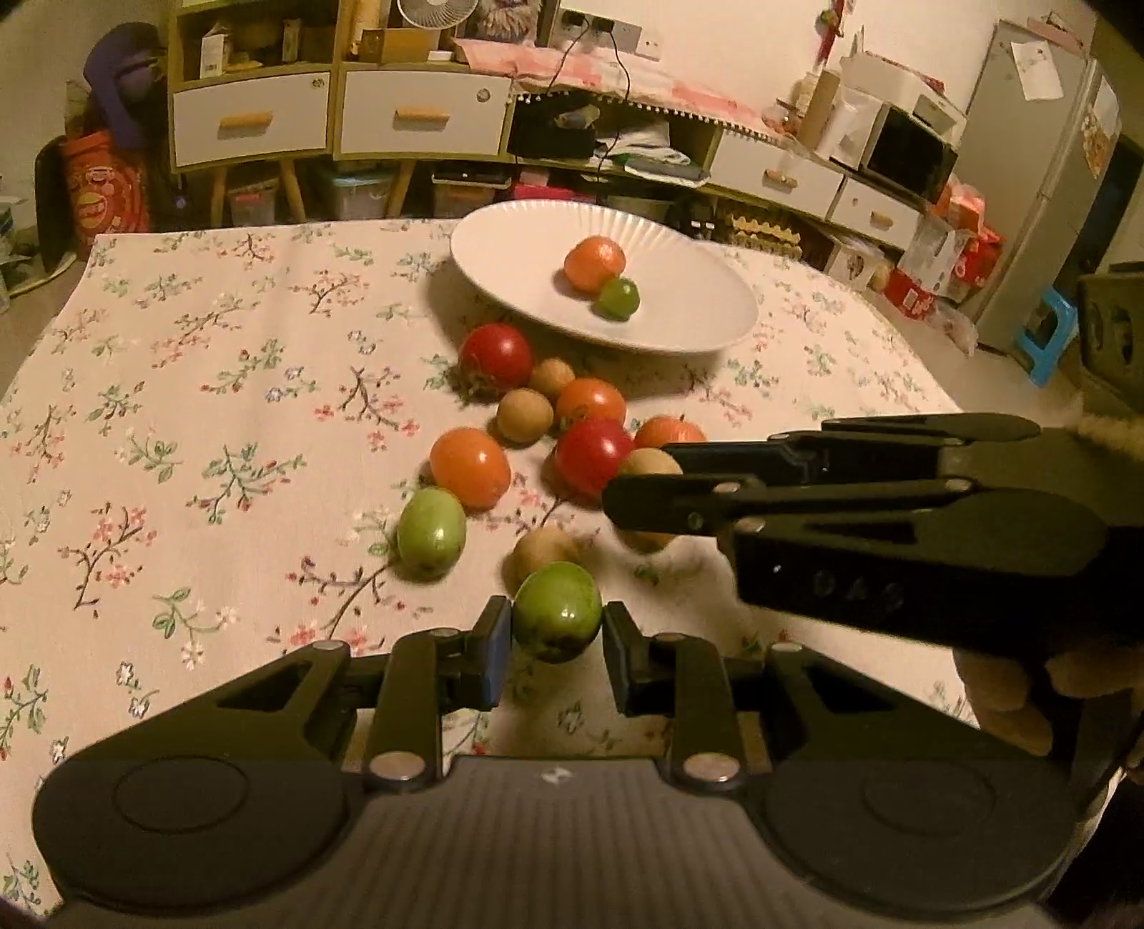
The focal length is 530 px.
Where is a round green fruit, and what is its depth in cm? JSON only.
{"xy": [558, 612], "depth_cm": 14.2}
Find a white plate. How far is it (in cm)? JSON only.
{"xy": [501, 251], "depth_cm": 34.1}
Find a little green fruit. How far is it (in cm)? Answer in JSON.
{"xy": [619, 297], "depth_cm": 33.4}
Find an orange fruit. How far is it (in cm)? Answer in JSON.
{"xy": [594, 263], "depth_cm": 33.5}
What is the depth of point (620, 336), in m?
0.328
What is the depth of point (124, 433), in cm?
20.5
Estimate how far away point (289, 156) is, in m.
0.887
